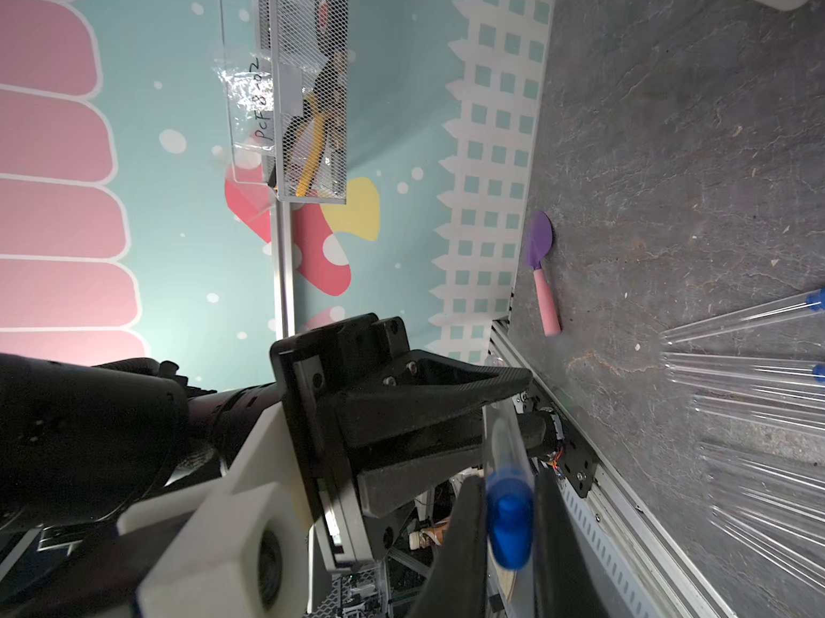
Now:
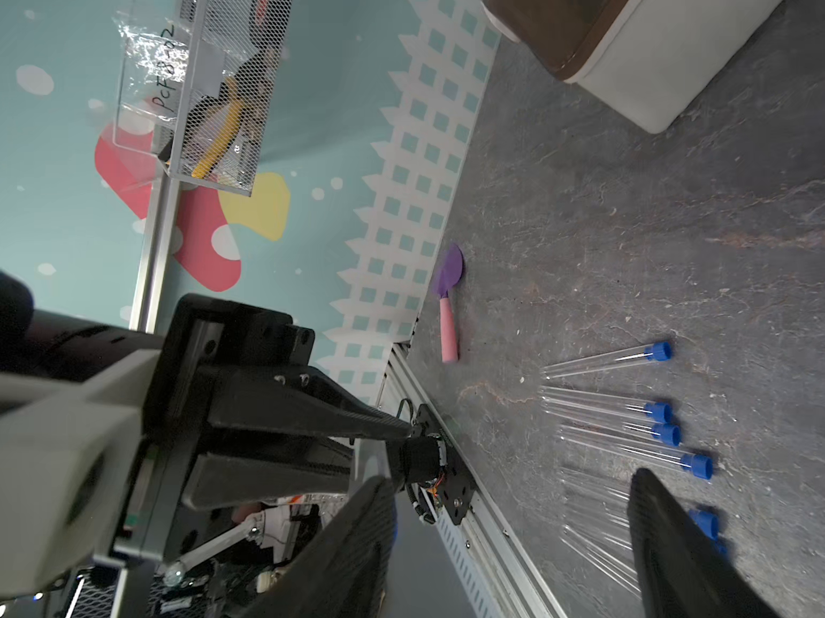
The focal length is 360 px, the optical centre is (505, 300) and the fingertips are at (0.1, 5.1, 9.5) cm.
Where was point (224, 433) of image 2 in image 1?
[368, 448]
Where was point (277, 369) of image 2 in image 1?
[384, 370]
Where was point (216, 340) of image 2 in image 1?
[320, 371]
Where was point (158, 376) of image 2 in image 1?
[291, 422]
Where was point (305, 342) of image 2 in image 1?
[396, 331]
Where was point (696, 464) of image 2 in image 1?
out of view
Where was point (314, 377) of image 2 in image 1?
[421, 360]
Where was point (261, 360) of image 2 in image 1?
[366, 367]
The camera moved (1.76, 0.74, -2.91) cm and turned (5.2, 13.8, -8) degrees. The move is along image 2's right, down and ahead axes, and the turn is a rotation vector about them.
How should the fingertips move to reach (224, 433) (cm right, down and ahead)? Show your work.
Match in image 1: (368, 448)
Lens distortion: small
Corrected for the turn = (368, 448) rotated by (-5.2, -13.8, 8) degrees = (220, 482)
Disparity in y = 482 - 433 = 49 px
Pixels from centre = 482 - 300 = 182 px
Depth = (focal length · move down - pixels from centre · move ahead) / disparity = (360 · 0.74 - 182 · (-2.91)) / 49 = (266.4 - (-529.62)) / 49 = 796.02 / 49 = 16.2 cm
Right of the camera ≈ -12.7 cm
Down from the camera ≈ 5.6 cm
From the fingertips = (right, down, depth) - fingertips = (-12.7, 5.6, 16.2) - (0.1, 5.1, 9.5) = (-12.8, 0.5, 6.7) cm
Is that point where the fingertips would close? no
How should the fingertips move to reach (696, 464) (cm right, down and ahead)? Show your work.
Match in image 1: out of view, so can't triangulate
Depth by eye ≈ 27.6 cm
Right of the camera ≈ 14.7 cm
Down from the camera ≈ 11.8 cm
From the fingertips = (right, down, depth) - fingertips = (14.7, 11.8, 27.6) - (0.1, 5.1, 9.5) = (14.6, 6.7, 18.1) cm
Is that point where the fingertips would close? no
